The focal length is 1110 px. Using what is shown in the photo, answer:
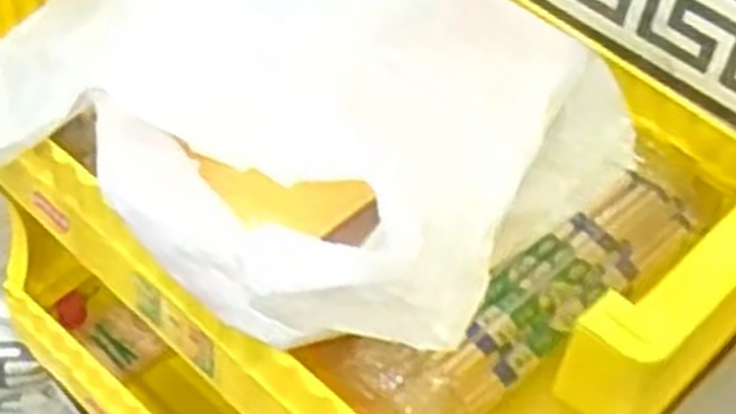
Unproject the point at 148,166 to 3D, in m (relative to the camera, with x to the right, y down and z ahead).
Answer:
(-0.109, -0.020, 0.548)

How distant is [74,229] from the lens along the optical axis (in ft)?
2.064

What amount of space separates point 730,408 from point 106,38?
14.09 inches

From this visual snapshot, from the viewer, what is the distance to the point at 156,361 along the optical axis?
86.6 cm

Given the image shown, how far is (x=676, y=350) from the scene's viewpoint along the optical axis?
13.85 inches

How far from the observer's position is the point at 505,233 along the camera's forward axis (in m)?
0.592

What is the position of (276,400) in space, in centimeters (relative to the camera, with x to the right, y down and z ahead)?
(-4.5, 9.6, 54.8)

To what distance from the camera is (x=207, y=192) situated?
1.760 feet

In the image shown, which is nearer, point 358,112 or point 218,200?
point 358,112

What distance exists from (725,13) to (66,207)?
1.257ft

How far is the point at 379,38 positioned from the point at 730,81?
22.1cm

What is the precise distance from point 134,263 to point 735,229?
1.064 ft

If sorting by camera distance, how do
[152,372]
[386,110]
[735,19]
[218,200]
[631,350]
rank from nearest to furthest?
[631,350], [386,110], [218,200], [735,19], [152,372]

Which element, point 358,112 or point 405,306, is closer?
point 405,306

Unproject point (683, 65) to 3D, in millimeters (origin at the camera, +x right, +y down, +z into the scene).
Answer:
(186, -84, 677)

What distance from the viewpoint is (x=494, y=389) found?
1.891 feet

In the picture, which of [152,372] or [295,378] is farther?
[152,372]

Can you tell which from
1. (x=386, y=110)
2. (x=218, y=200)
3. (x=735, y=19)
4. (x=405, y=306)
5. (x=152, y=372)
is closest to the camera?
(x=405, y=306)

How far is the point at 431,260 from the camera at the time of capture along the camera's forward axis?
44.2 centimetres

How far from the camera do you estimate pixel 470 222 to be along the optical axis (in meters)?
0.466

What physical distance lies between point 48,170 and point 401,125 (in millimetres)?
241

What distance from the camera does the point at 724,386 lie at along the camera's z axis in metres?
0.416

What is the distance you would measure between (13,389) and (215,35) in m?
0.625
